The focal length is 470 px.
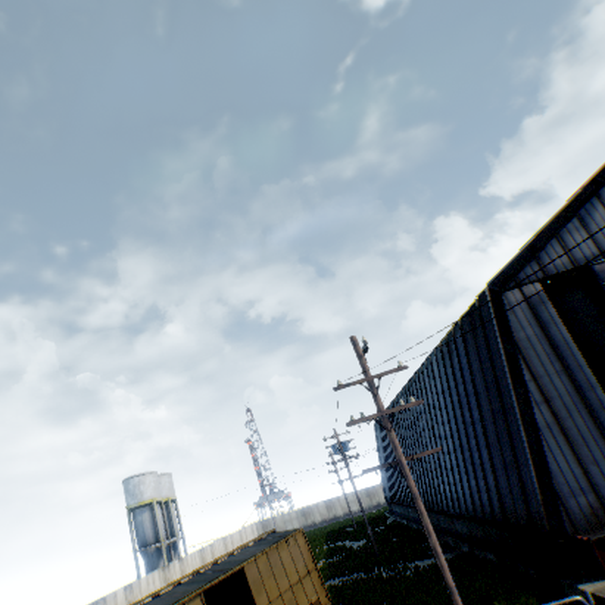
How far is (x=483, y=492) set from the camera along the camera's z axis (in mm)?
24825

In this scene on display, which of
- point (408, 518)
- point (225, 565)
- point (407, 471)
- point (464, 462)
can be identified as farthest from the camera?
point (408, 518)

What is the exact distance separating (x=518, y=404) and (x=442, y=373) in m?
9.88

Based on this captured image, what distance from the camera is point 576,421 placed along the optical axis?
20.0 meters

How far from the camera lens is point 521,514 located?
20476mm

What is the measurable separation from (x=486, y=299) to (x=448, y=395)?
9.30m

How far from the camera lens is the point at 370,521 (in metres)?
61.5

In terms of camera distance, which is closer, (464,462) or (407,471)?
(407,471)

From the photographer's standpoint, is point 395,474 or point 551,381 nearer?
point 551,381

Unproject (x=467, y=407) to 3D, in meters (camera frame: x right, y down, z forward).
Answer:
(8.38, 5.60, 26.02)

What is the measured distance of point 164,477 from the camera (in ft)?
189

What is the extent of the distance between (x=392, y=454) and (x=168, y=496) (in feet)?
91.3

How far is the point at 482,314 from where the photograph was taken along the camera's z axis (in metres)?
22.7

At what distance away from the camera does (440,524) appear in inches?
1386

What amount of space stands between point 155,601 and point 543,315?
18721mm

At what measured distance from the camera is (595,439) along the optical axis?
64.7 ft

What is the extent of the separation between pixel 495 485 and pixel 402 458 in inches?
450

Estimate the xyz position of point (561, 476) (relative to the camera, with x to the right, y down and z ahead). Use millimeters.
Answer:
(9580, 6665, 19230)

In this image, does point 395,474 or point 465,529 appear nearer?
point 465,529

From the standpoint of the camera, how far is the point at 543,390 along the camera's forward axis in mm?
20425

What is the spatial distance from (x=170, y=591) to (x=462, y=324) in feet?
59.9

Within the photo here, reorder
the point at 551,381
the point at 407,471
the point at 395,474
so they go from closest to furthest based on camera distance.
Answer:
1. the point at 407,471
2. the point at 551,381
3. the point at 395,474

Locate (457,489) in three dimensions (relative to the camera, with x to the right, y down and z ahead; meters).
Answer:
(8.93, 11.29, 29.44)
